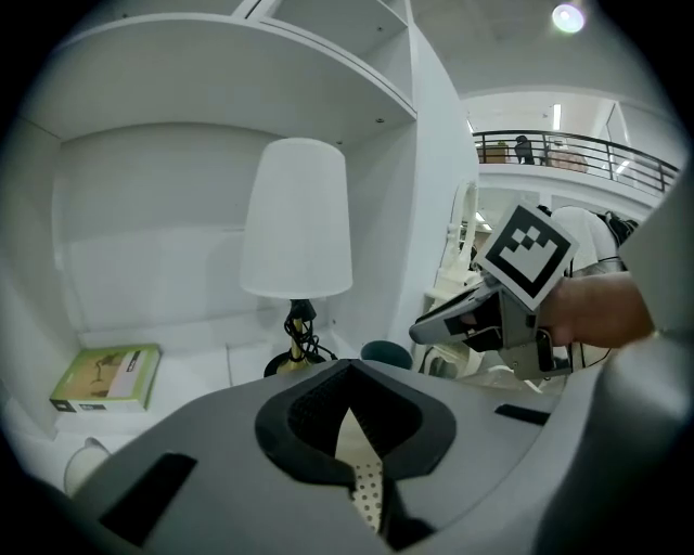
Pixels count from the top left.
Q1. Depth-wise, the teal cup located at column 386, row 353 or the point at column 328, row 364: which comes first?
A1. The point at column 328, row 364.

Q2. Estimate how far from the lens the point at column 247, row 190 is.
A2. About 302 mm.

Q3. Let me check the distance from the teal cup located at column 386, row 353 to the point at column 328, row 364.
A3. About 164 mm.

Q4. I'd like the distance from the camera to the point at column 436, row 216.
A4. About 792 mm.

Q5. Need depth of the point at column 283, row 190 from the camera.
A5. About 150 mm.

Q6. Distance of the point at column 359, row 256 from the lens?
A6. About 361 mm.

Q7. depth check: the point at column 428, row 186 vs the point at column 491, row 268, which is farther
A7. The point at column 428, row 186.

